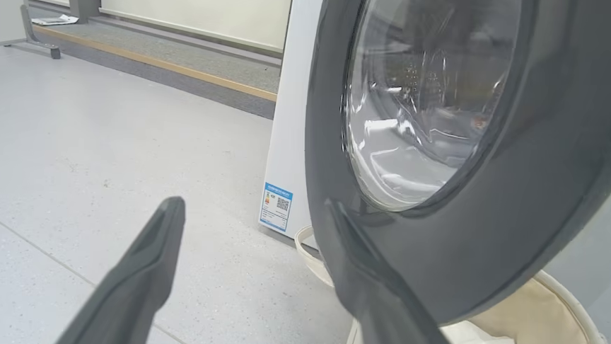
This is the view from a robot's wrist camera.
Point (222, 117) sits 146cm from the camera.
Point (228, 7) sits 168cm from the camera.
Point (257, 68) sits 168cm from the camera.
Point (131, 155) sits 107cm from the camera.
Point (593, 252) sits 56cm from the camera.
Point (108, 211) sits 82cm from the camera.
